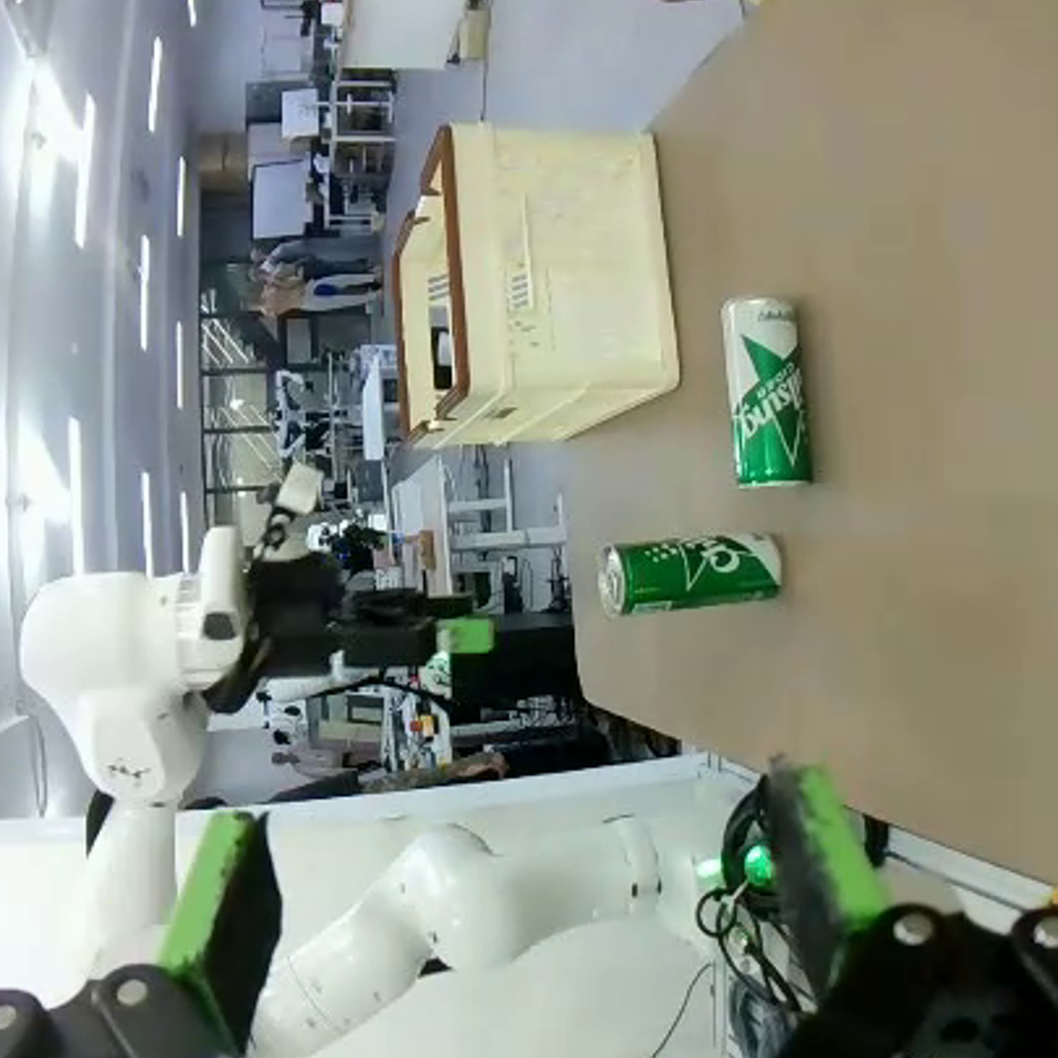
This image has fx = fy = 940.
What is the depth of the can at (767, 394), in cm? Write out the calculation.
Physical size ≈ 12.7 cm
Endpoints: (759, 299), (775, 484)
Apparent size = √((775 - 759)² + (484 - 299)²) = 186 px
Depth = focal length · physical size / apparent size = 940 · 12.7 / 186 = 64.2 cm
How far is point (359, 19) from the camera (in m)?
4.464
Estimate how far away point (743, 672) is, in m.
0.762
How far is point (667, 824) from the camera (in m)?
1.015
